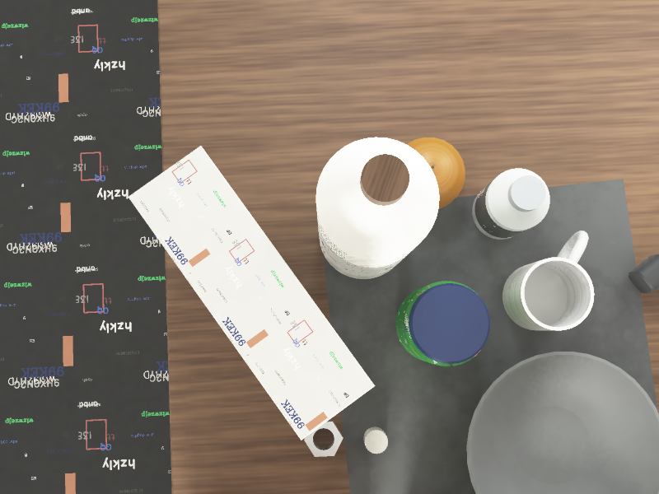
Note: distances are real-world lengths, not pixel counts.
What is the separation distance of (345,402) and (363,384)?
16mm

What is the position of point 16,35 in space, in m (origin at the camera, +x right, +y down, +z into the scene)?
(-0.685, -0.462, 1.812)

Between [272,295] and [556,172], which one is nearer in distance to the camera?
[272,295]

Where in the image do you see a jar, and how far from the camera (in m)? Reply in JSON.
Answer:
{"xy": [443, 323], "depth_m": 0.695}

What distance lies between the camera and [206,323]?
0.812 meters

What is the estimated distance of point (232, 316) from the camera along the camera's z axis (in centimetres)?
53.8

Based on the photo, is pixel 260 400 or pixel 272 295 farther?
pixel 260 400

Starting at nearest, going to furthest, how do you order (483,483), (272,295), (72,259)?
(272,295)
(483,483)
(72,259)

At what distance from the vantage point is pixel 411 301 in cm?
71.6

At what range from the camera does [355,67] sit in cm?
83.8

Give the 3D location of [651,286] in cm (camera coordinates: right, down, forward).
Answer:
(30.4, 3.7, 78.1)

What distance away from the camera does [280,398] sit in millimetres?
533

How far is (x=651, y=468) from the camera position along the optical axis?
760 millimetres

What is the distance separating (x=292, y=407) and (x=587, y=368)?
361 millimetres

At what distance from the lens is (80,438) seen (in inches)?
67.99

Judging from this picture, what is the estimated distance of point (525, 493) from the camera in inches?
31.06

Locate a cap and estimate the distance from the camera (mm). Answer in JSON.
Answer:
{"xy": [376, 440], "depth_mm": 776}

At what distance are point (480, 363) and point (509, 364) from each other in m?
0.028

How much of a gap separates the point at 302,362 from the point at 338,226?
99 mm
